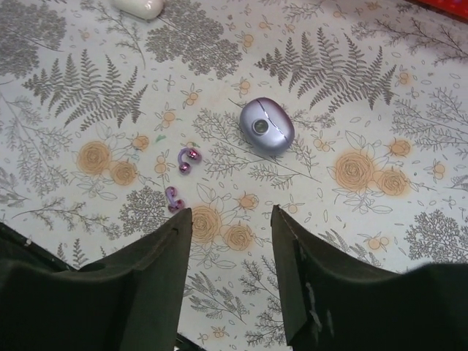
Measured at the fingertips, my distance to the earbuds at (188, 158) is 7.2 inches.
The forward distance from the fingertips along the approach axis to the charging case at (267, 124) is 5.8 inches.
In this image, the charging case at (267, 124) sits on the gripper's right.
